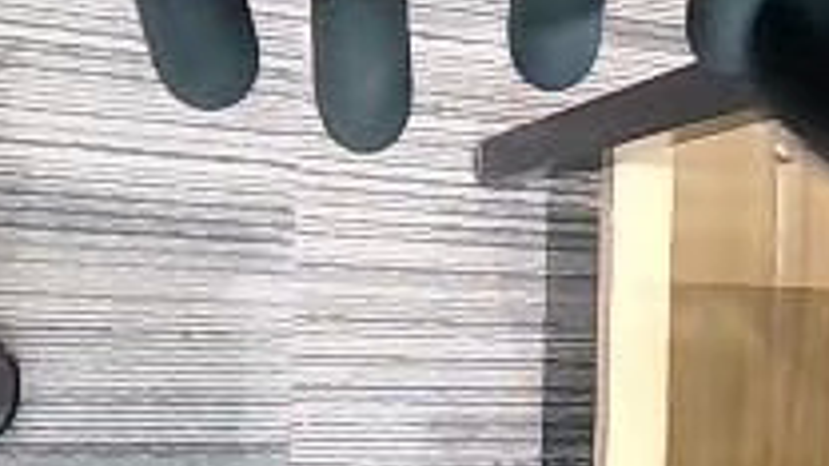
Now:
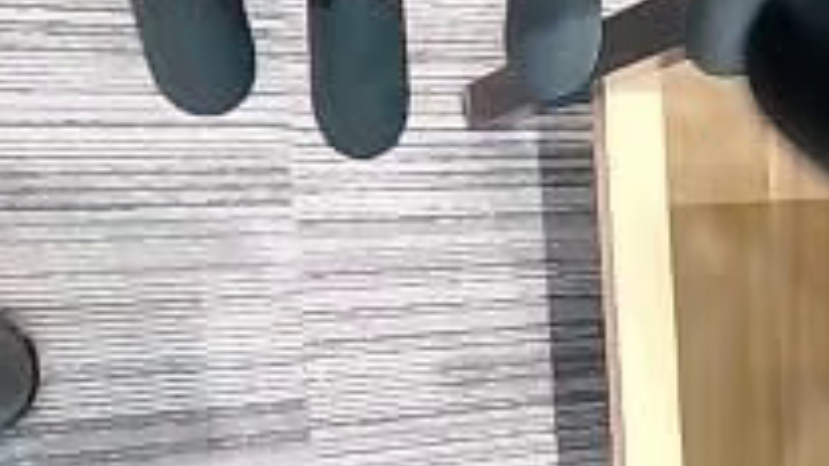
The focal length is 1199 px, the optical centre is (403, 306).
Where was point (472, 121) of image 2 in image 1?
[481, 177]
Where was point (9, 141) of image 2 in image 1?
[15, 157]
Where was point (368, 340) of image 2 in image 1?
[356, 388]
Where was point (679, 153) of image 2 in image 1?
[684, 227]
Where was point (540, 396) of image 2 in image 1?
[526, 460]
